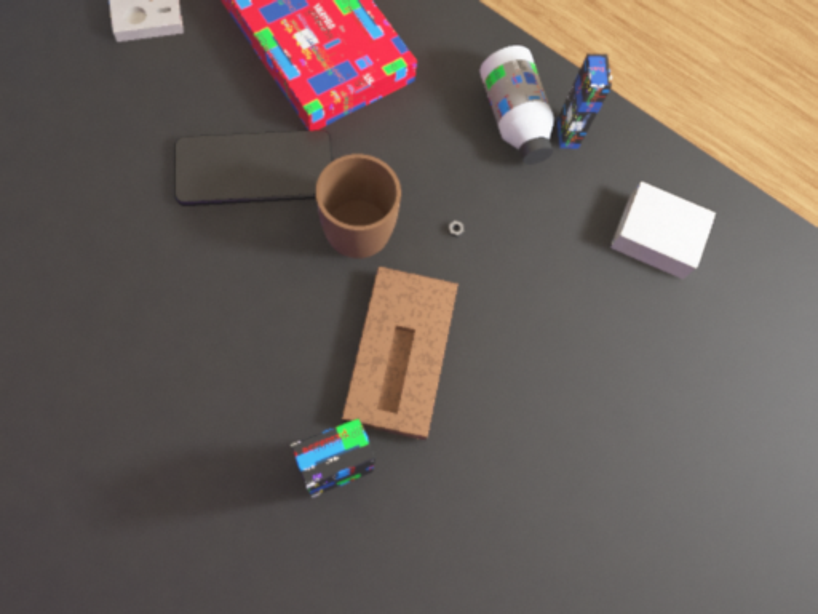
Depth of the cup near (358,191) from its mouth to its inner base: 2.8 inches
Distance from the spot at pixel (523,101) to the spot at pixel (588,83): 2.7 inches
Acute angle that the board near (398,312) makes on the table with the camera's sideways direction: 78°
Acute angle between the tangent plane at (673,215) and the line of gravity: 90°
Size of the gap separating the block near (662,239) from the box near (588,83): 2.8 inches
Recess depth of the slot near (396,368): 0.5 inches
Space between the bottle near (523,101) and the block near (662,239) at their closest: 3.5 inches
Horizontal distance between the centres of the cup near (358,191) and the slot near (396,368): 5.7 inches
